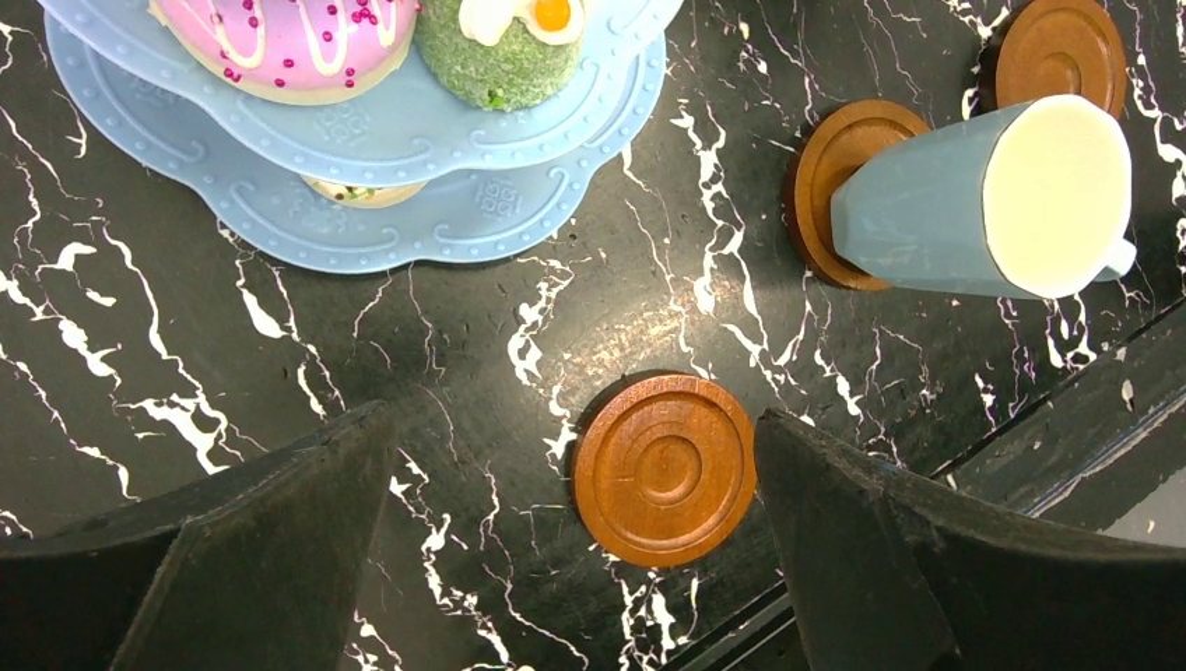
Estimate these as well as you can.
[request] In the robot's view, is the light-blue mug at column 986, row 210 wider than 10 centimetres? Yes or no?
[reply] no
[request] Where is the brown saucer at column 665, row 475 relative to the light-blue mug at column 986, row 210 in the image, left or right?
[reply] left
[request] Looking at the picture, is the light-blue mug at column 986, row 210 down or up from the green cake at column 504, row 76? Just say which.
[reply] down
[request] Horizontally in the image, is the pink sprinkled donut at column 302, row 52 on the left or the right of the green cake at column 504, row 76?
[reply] left
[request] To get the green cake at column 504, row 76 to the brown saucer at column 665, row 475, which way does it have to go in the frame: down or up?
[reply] down
